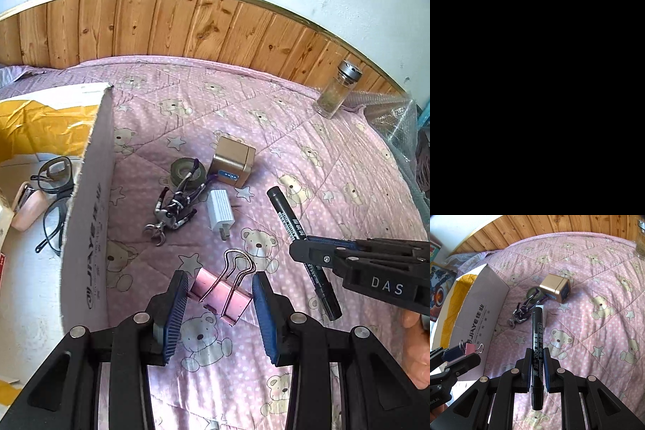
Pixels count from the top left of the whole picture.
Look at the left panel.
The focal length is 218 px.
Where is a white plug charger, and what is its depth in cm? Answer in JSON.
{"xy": [219, 212], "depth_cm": 24.6}
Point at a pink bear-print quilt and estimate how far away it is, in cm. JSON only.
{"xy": [326, 150], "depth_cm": 42.0}
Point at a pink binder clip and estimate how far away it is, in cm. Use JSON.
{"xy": [221, 291], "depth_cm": 12.2}
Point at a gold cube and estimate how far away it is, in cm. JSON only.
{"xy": [234, 162], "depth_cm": 26.7}
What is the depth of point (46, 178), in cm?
21.2
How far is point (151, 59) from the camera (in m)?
0.408
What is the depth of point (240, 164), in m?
0.268
